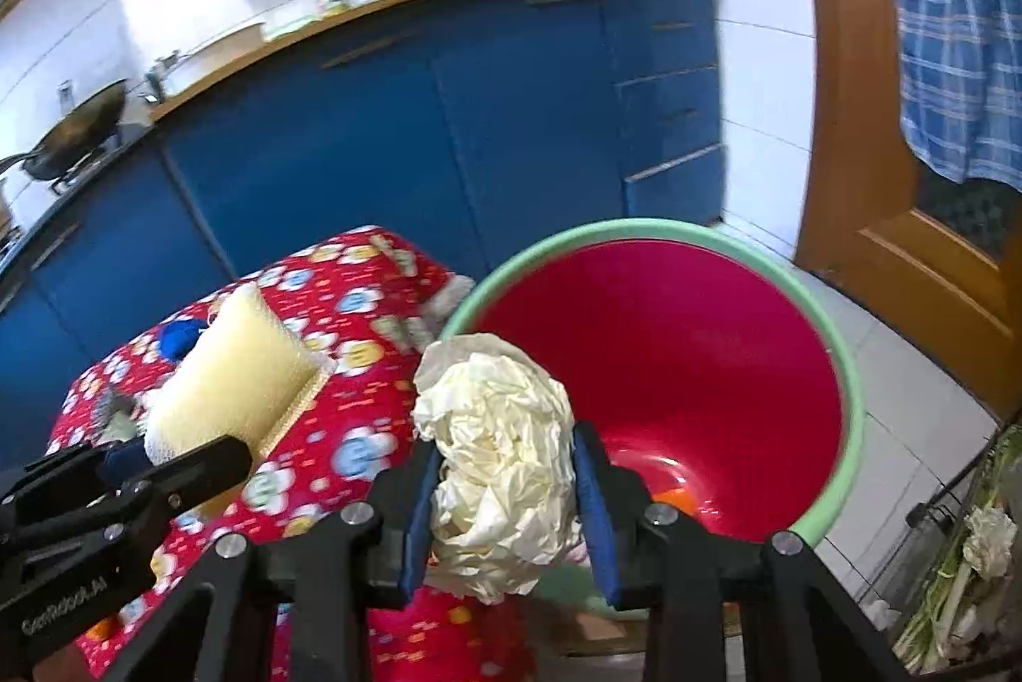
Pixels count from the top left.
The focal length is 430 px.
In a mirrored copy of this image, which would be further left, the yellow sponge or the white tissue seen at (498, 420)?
the white tissue
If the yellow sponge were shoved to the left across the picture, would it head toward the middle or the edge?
the edge
